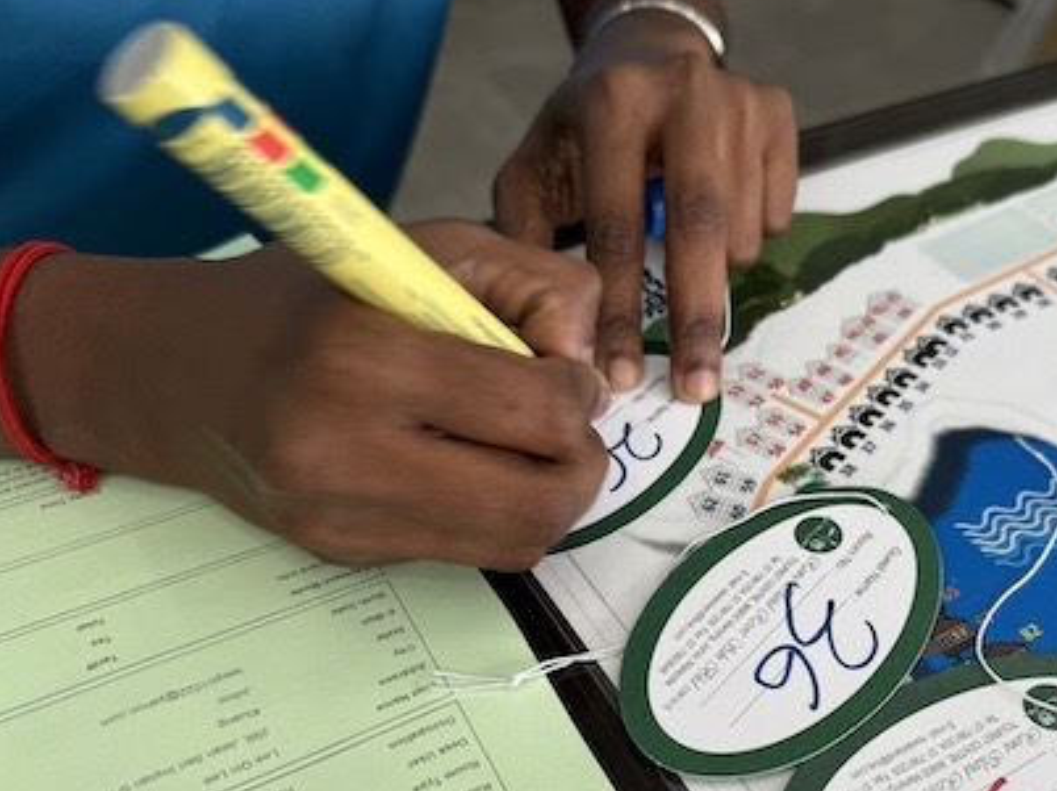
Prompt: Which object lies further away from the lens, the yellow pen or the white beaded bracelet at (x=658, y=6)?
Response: the white beaded bracelet

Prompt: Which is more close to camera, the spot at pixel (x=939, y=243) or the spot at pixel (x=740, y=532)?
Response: the spot at pixel (x=740, y=532)

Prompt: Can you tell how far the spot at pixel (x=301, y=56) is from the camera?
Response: approximately 51.8cm

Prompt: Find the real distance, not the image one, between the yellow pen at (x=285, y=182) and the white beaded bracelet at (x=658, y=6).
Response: approximately 25.9cm

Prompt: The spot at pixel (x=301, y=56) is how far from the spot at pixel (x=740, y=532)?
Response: approximately 26.5cm

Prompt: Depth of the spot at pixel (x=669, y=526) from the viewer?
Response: approximately 37.6cm

